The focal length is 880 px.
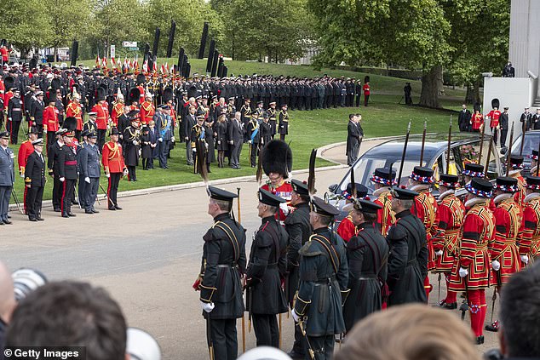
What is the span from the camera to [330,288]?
324 inches

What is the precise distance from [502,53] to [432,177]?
118 ft

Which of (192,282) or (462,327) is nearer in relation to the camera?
(462,327)

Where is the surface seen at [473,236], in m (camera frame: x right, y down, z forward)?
(2.21, 0.61, 9.55)

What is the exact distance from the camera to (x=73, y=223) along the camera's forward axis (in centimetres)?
1678

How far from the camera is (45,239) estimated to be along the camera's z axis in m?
14.9

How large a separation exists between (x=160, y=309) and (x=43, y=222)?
7140 mm

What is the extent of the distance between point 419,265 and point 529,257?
76.3 inches

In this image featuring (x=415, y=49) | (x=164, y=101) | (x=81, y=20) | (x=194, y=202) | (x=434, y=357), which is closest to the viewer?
(x=434, y=357)

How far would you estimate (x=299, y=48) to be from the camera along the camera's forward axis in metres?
65.8

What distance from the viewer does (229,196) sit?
27.7ft

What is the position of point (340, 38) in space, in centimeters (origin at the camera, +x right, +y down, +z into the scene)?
(367, -738, 4575)

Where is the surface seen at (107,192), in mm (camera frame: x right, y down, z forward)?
(-3413, 269, 18438)

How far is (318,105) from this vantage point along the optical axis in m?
44.6

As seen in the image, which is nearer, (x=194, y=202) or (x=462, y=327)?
(x=462, y=327)

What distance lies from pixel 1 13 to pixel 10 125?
1293 inches

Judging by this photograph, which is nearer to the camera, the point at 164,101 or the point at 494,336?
the point at 494,336

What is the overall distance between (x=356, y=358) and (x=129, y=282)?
986 centimetres

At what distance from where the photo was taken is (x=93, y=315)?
89.8 inches

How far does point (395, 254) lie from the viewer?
30.5 ft

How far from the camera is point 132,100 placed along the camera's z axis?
2848 centimetres

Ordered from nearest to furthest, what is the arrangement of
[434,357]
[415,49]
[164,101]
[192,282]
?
[434,357], [192,282], [164,101], [415,49]

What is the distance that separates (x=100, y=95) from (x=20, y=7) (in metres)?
32.3
